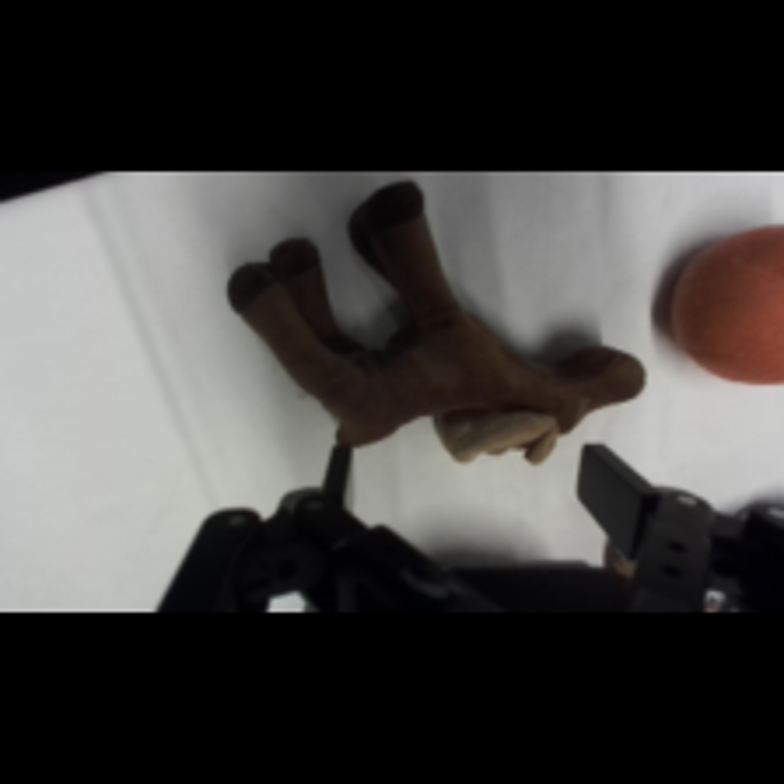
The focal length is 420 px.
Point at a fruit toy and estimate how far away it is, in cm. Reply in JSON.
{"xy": [733, 306], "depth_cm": 23.5}
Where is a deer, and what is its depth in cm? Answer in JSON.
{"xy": [428, 341], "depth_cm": 22.7}
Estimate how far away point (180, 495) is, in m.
0.29
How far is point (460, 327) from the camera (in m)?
0.22
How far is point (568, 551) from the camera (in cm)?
33.9
